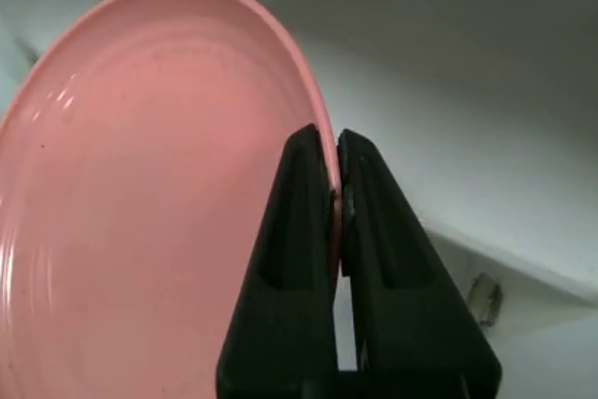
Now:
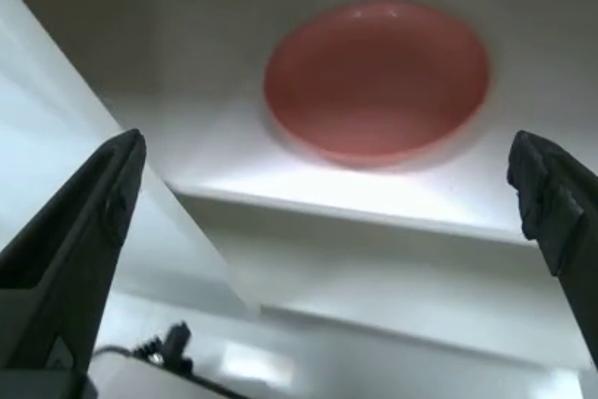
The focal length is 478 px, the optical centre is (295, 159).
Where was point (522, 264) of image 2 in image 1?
hidden
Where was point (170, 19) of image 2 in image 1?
out of view
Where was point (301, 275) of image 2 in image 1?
hidden
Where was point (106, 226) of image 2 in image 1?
on the gripper
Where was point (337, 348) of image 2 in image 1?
hidden
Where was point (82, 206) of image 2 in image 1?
on the gripper
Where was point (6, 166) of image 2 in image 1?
out of view
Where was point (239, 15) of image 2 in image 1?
out of view
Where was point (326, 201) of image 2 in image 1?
hidden
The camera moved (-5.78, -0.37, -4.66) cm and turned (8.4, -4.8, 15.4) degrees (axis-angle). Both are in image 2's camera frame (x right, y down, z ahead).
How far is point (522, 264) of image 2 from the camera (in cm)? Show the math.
In image 1: hidden, so can't triangulate
Depth by eye ~ 53.6 cm
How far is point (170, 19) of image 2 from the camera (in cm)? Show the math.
In image 1: out of view, so can't triangulate
Depth by eye ~ 45.2 cm
